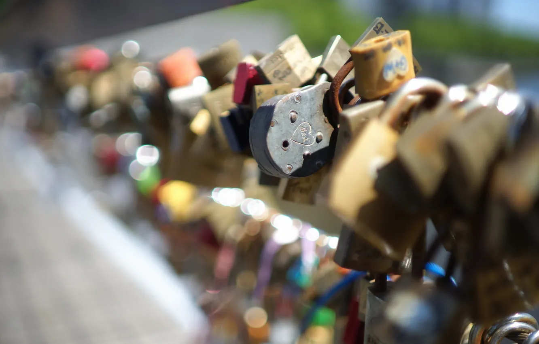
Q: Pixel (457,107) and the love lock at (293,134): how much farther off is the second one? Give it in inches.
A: It's 2.8 inches farther away.
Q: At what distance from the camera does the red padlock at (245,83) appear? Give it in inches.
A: 17.6 inches or so.
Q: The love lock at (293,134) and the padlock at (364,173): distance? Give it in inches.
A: About 3.0 inches, straight-line.
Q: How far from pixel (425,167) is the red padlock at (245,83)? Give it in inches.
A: Approximately 6.3 inches.
